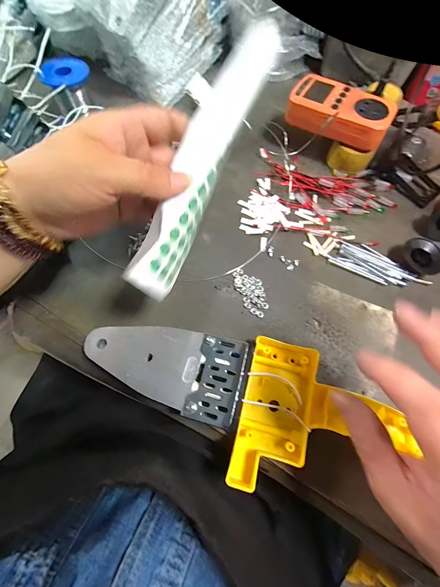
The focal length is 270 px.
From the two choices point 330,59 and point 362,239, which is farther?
point 330,59

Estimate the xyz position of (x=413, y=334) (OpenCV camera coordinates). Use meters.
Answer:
(0.106, 0.022, 0.148)

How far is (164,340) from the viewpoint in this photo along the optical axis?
0.861 feet

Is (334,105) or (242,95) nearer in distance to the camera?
(242,95)

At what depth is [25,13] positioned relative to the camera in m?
0.437

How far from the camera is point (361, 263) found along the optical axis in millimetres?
327

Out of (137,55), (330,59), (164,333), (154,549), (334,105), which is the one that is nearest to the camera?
(154,549)

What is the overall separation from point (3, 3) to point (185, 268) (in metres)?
0.517

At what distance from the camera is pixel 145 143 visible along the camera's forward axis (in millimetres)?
188

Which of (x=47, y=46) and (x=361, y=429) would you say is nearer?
(x=361, y=429)

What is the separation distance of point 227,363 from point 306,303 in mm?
117

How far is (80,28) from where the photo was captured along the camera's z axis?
0.428 meters

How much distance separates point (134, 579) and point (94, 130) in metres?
0.256

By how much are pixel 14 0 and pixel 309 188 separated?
554 millimetres

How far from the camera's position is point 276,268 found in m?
0.322

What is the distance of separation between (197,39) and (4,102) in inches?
12.19

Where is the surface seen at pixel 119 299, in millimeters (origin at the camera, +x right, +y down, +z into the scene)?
(-112, 7, 300)

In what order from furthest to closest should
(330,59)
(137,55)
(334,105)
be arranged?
(330,59), (137,55), (334,105)

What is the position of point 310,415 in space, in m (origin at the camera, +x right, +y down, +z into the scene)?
(0.081, 0.108, 0.239)

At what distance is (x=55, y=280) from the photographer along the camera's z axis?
1.005 ft

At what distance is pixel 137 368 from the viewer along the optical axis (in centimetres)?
25.6

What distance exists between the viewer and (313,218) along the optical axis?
351 millimetres

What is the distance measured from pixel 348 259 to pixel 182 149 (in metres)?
0.237
